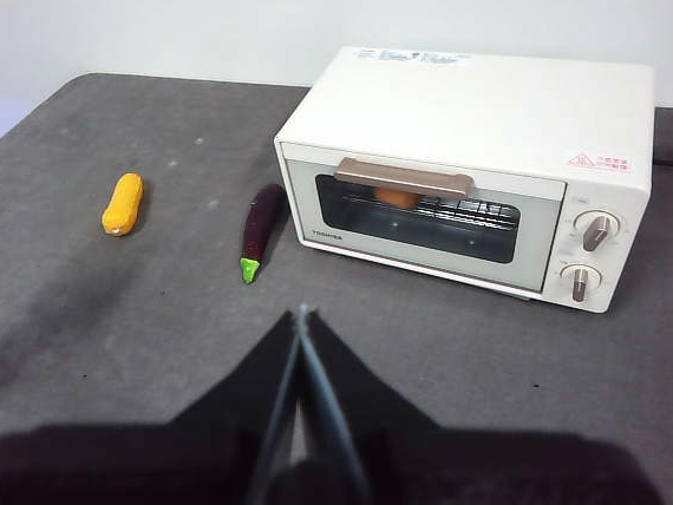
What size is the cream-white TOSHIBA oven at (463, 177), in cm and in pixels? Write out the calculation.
Real size: about 35.6 cm
Edges: (282, 166), (649, 190)
Size in the image = sqrt((649 - 282)^2 + (190 - 166)^2) = 368 px
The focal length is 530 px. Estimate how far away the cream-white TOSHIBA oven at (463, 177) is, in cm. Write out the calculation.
Depth = focal length * real size / size in the image = 530 * 35.6 / 368 = 51.3 cm
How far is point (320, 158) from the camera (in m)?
0.577
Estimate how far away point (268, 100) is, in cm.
100.5
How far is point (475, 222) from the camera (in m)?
0.558
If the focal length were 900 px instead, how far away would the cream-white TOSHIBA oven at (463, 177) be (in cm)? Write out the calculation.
Depth = focal length * real size / size in the image = 900 * 35.6 / 368 = 87.1 cm
